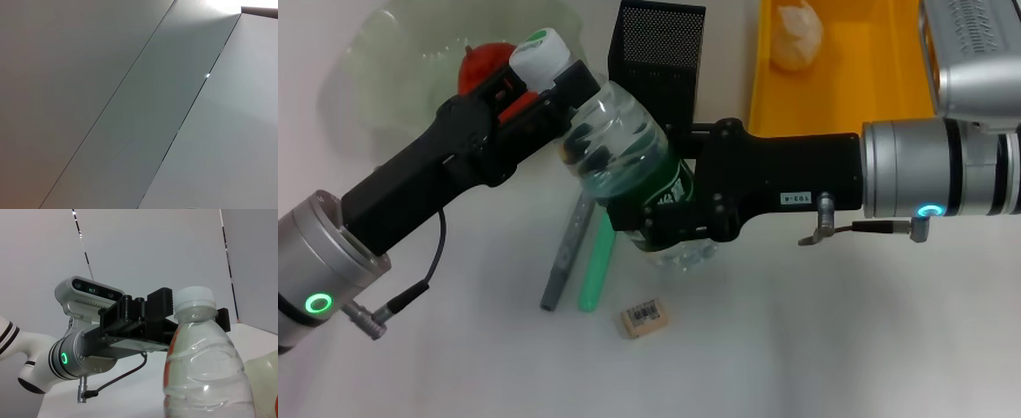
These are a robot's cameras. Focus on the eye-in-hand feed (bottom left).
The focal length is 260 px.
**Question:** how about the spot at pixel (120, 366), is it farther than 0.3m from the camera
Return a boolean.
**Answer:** True

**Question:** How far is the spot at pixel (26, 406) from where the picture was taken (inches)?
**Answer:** 30.0in

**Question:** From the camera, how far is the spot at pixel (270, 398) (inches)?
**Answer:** 16.4in

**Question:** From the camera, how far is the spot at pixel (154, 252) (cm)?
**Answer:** 77.2cm

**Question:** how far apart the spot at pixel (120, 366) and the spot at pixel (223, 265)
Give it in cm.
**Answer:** 43.4cm

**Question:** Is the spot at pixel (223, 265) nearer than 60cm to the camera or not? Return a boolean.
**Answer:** False

